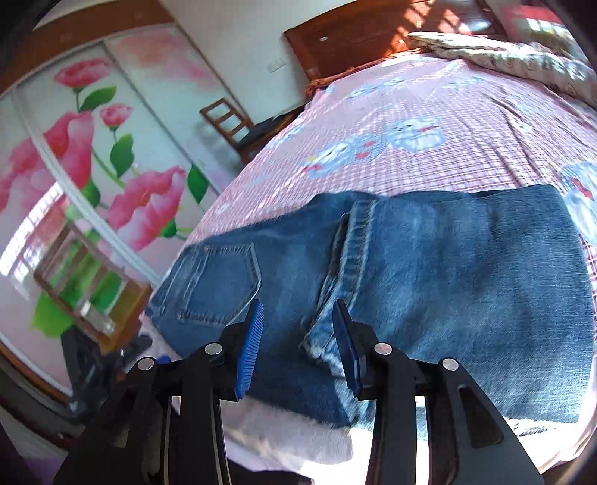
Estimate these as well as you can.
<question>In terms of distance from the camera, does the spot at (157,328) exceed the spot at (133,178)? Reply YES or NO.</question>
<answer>NO</answer>
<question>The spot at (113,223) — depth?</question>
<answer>The depth is 95.8 cm.</answer>
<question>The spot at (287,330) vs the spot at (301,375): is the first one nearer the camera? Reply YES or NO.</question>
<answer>NO</answer>
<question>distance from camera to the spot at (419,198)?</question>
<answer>The camera is 20.0 cm from the spot at (419,198).</answer>
